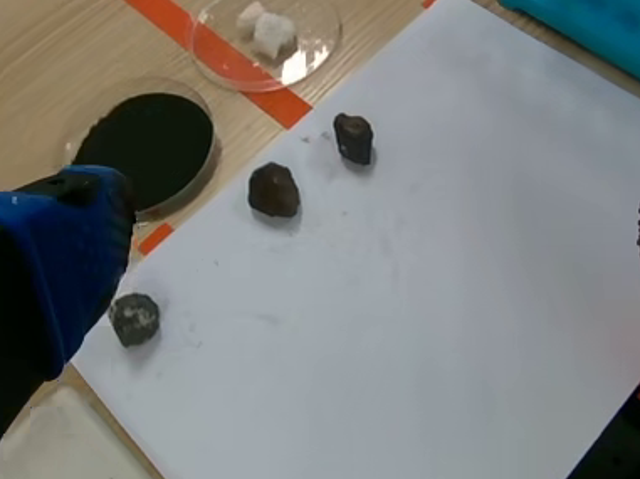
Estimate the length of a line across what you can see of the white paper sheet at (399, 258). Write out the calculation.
Real size ≈ 20.8 cm
Edge pixels: (287, 135), (579, 458)
Size in the image = √((579 - 287)² + (458 - 135)²) = 435 px
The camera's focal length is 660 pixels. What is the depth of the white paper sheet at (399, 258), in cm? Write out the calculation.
Distance from the camera = focal length × real size / size in the image = 660 × 20.8 / 435 = 31.6 cm
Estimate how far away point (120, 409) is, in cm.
29.5
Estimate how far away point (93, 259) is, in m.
0.102
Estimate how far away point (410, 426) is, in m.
0.279
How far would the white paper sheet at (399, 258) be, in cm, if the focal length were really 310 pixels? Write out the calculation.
Distance from the camera = focal length × real size / size in the image = 310 × 20.8 / 435 = 14.8 cm
